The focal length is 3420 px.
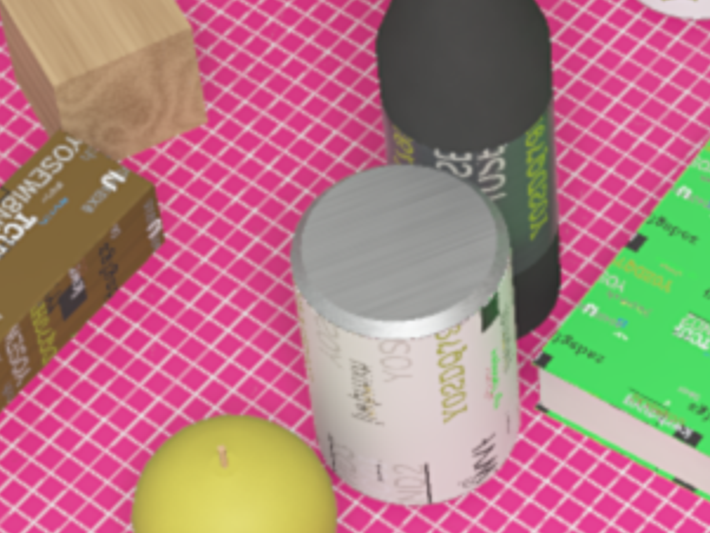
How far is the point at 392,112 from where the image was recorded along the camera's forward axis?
3.831 feet

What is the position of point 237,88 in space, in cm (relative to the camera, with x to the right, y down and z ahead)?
(-4.6, -7.0, 133.9)

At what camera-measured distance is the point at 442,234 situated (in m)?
1.15

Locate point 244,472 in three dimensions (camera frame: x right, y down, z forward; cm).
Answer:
(-3.7, 7.0, 115.3)

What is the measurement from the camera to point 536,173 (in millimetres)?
1190

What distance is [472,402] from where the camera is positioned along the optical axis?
3.848ft

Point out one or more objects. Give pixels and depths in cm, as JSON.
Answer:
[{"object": "block", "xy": [102, 48], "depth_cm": 128.1}]

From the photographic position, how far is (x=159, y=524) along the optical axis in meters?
1.16

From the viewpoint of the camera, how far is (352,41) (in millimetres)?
1349

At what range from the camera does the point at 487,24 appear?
112.9 cm

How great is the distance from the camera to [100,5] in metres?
1.29
